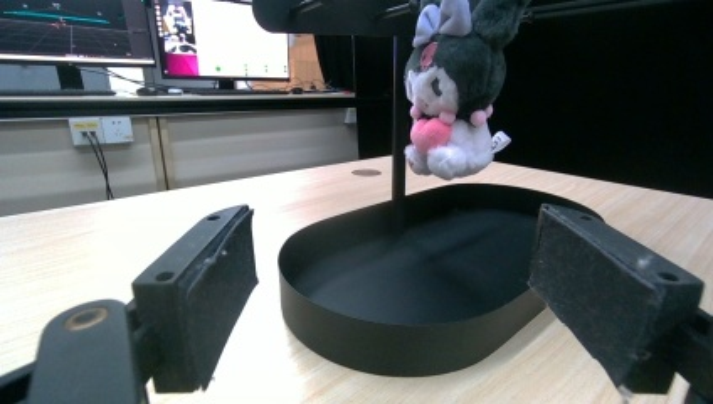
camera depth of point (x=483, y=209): 40.3 cm
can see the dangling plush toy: yes
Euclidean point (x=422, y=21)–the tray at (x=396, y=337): 19.8 cm
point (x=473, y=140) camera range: 24.7 cm
